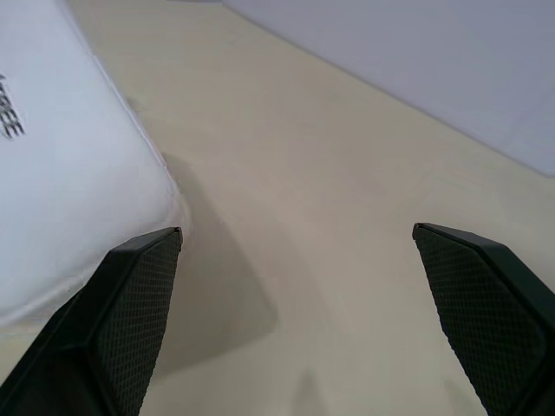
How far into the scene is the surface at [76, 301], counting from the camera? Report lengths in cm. 6.2 cm
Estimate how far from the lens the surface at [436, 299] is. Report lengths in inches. 3.6 in
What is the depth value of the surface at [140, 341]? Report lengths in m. 0.072 m
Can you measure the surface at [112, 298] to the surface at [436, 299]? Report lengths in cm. 7.9 cm
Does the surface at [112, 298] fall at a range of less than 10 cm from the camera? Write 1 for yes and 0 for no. 1
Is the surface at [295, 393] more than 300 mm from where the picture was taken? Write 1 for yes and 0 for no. 0
